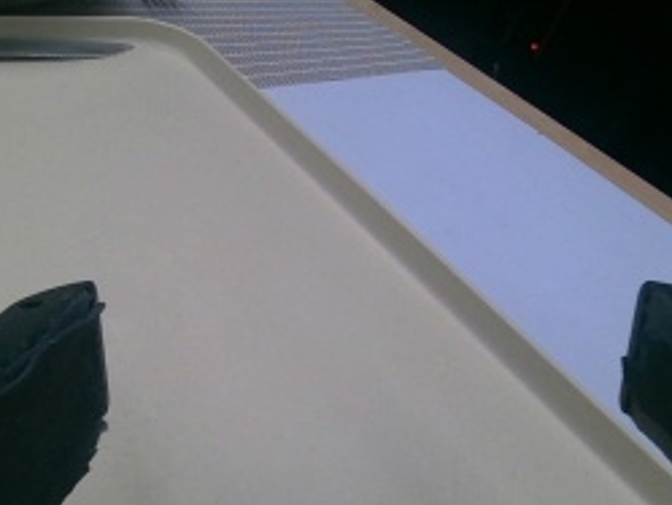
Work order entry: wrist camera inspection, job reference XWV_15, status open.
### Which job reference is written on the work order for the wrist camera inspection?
XWV_15

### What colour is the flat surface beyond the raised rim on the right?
Pale bluish white

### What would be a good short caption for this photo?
Robot gripper over a cream tray

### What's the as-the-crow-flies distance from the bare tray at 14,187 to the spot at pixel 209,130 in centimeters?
~9.6 cm

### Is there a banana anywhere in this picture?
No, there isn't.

